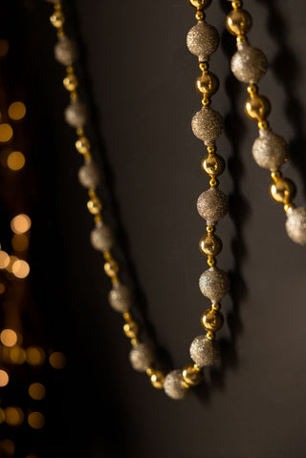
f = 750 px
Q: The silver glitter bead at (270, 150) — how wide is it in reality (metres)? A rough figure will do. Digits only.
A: 0.02
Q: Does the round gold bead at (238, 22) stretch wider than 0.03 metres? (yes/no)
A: No
